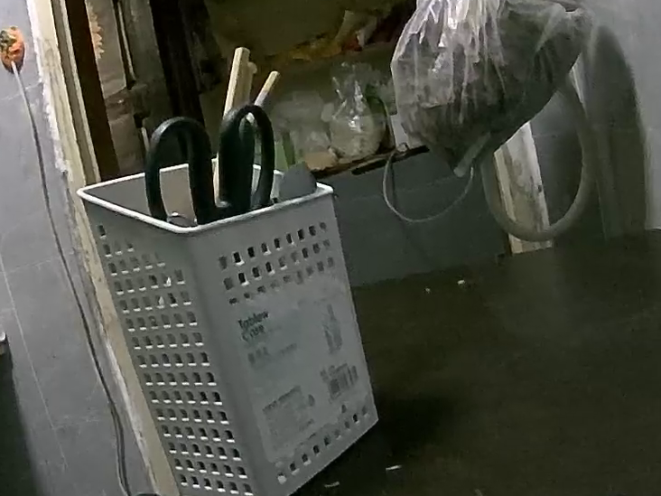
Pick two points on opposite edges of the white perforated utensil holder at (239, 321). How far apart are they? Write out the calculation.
Real span ~ 12.5 cm
Edge pixels: (131, 362), (351, 294)
Apparent span = sqrt((351 - 131)**2 + (362 - 294)**2) = 230 px
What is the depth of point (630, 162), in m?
0.863
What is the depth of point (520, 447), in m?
0.332
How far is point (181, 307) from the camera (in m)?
0.299
